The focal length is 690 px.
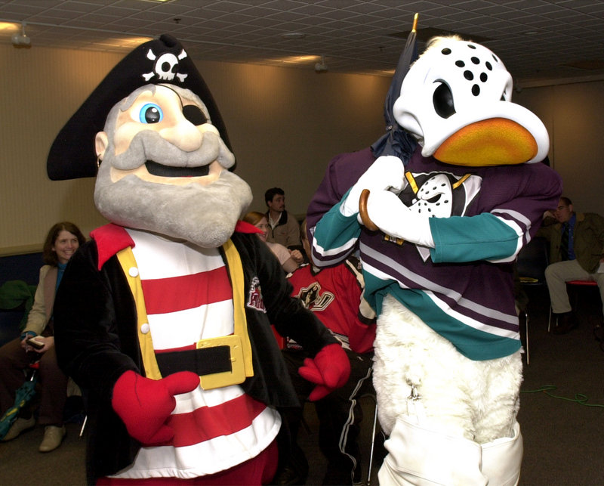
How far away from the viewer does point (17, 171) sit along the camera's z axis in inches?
262

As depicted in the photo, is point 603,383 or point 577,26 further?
point 577,26

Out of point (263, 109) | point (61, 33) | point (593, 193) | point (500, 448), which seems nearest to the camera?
point (500, 448)

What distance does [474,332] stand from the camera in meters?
1.75

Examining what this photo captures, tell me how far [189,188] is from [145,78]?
0.37m

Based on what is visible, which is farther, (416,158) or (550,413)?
(550,413)

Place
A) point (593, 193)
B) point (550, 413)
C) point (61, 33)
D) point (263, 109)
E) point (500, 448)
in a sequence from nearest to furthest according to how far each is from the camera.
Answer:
point (500, 448), point (550, 413), point (61, 33), point (263, 109), point (593, 193)

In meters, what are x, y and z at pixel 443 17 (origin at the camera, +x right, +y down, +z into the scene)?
(1.31, -2.08, 6.35)

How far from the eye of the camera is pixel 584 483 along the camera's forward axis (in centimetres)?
330

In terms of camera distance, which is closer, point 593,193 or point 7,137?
point 7,137

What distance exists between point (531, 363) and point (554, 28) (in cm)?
368

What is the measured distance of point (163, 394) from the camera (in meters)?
1.60

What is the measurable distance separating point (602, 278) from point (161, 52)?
5055 mm

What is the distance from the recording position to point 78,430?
423 centimetres

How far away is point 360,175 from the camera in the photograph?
1.92 meters

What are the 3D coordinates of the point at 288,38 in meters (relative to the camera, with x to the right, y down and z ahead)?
(-0.14, -2.12, 7.15)

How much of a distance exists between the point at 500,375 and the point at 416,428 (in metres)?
0.28

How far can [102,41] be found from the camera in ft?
22.1

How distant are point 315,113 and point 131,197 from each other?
27.3 feet

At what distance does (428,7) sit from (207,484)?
16.5 feet

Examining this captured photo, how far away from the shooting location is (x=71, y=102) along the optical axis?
7.07 metres

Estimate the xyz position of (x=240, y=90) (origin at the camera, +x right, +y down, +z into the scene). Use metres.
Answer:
(-0.78, -1.94, 8.74)

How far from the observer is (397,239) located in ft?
5.88
